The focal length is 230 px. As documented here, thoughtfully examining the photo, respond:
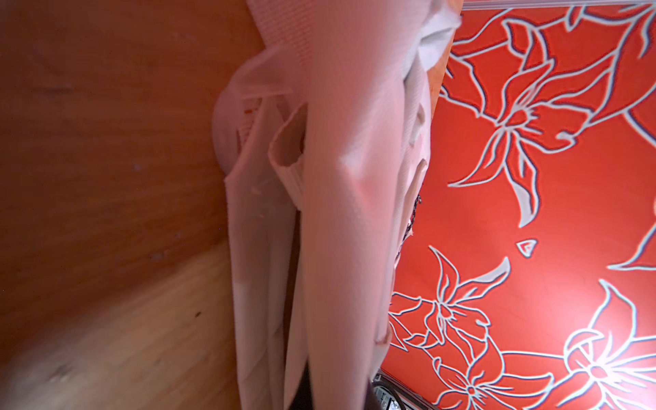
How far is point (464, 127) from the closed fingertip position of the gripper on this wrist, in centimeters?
55.8

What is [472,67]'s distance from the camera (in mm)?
491

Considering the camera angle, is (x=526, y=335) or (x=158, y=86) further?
(x=526, y=335)

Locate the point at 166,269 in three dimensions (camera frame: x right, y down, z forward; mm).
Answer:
(-59, 24, 81)

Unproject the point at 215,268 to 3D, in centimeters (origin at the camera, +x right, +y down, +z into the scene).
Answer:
(-5.1, 2.9, 10.0)

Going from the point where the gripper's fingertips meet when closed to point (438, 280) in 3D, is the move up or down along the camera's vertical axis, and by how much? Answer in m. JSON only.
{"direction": "down", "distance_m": 0.162}

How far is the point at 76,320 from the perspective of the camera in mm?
64

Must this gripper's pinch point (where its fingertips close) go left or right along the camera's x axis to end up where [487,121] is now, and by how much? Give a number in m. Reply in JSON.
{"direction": "right", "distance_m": 0.335}

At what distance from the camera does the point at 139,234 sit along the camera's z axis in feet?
0.234

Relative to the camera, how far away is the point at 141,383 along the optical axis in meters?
0.085

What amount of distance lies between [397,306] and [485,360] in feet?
0.803

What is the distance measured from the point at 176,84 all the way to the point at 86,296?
61mm

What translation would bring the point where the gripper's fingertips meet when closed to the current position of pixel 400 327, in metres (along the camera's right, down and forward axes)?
(0.213, 0.332, 0.627)

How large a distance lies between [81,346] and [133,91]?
0.070 meters

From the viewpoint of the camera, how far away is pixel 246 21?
0.082 meters

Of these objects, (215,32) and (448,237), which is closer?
(215,32)

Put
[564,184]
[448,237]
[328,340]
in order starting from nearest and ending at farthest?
[328,340] → [564,184] → [448,237]

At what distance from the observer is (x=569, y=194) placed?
0.456m

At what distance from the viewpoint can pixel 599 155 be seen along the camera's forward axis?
0.424m

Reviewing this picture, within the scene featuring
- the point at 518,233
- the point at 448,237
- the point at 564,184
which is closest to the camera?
the point at 564,184

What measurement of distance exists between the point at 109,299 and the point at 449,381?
0.876m

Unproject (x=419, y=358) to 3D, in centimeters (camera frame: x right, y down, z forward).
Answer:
(26.8, 46.7, 71.1)

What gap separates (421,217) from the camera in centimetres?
61.4

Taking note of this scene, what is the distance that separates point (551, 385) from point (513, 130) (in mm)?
568

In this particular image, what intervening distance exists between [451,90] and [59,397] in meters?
0.633

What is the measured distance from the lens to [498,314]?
57.0 centimetres
